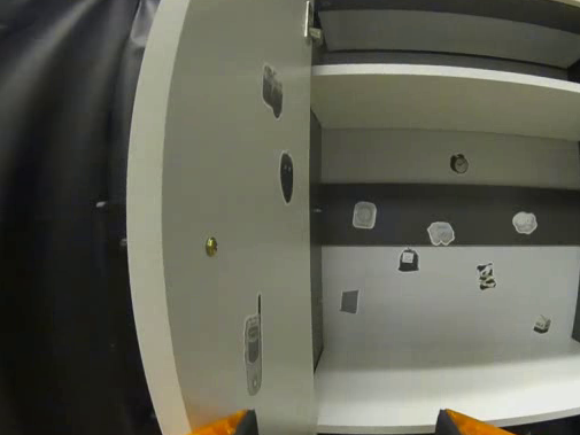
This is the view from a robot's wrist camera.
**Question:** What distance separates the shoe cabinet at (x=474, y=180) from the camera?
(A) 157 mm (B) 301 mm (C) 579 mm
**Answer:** C

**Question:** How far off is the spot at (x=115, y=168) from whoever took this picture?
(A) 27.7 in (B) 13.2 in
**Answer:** A

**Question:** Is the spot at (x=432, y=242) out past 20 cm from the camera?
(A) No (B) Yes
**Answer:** B

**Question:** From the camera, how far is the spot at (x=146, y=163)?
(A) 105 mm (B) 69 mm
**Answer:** A

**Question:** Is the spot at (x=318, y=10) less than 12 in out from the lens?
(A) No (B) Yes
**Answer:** A

